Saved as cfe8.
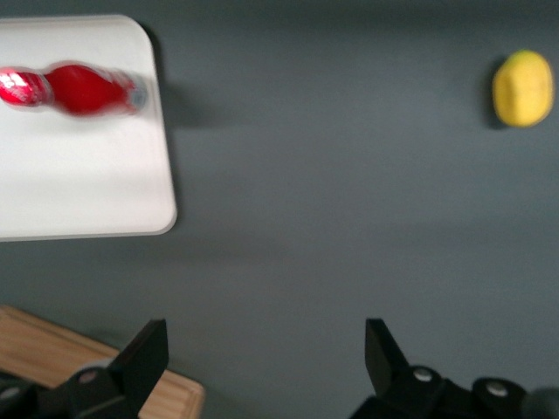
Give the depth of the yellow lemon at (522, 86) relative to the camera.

about 374 mm

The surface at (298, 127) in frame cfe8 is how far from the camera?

about 428 mm

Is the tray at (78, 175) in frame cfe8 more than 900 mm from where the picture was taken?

no

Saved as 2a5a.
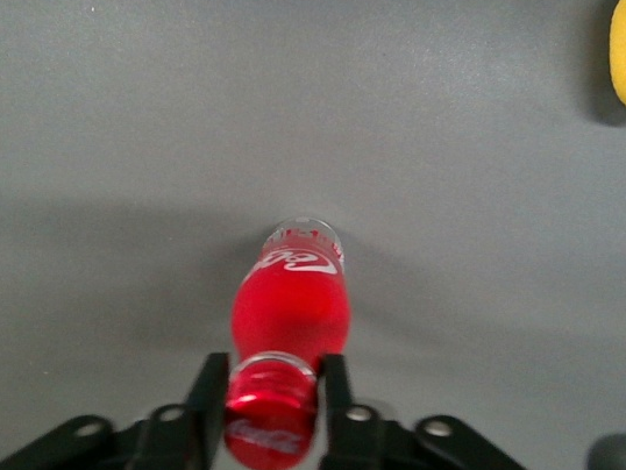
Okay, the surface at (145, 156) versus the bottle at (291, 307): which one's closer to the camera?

the bottle at (291, 307)

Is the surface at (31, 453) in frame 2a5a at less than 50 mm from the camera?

no

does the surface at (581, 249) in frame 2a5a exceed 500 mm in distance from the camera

no

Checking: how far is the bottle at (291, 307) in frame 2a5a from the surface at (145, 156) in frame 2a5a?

about 174 mm

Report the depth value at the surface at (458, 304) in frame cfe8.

about 514 mm

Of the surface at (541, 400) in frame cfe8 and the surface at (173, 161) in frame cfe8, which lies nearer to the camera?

the surface at (541, 400) in frame cfe8

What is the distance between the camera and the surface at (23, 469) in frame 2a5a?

about 88 mm

